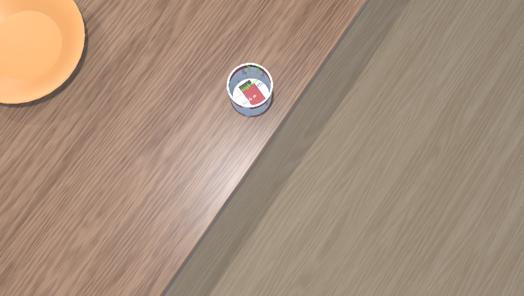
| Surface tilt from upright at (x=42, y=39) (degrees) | 90 |
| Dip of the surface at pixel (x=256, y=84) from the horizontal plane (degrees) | 0 |
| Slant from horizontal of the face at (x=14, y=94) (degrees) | 29 |
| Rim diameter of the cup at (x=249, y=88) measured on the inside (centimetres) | 4.7 |
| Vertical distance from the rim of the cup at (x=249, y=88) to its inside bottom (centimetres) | 4.4 |
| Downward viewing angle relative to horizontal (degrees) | 80 |
